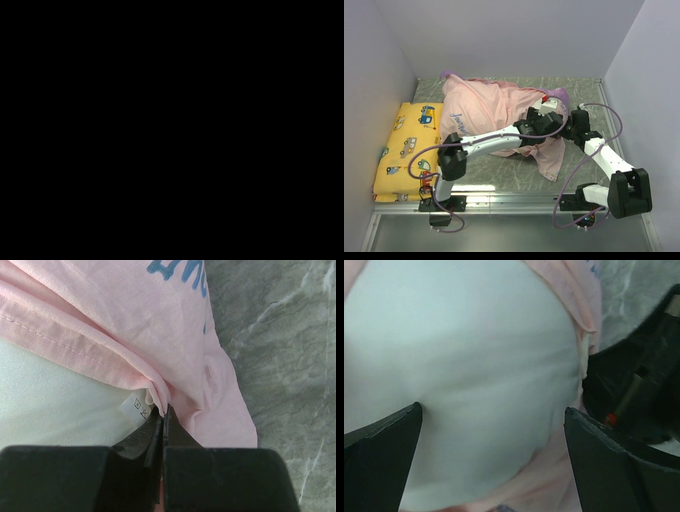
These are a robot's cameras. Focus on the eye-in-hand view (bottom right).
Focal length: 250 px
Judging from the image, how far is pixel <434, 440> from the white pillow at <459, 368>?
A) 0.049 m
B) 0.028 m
A
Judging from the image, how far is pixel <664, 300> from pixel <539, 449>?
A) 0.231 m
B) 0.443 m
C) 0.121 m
C
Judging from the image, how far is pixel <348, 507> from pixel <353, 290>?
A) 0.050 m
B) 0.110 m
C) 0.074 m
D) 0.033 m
B
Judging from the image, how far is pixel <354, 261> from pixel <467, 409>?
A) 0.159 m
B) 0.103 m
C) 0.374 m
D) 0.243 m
B
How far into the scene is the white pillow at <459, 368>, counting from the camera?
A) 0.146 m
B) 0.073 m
A
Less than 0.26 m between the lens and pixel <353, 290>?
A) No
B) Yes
B
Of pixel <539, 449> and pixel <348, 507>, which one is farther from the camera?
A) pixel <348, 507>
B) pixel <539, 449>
B
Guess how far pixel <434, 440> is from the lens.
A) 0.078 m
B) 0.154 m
B
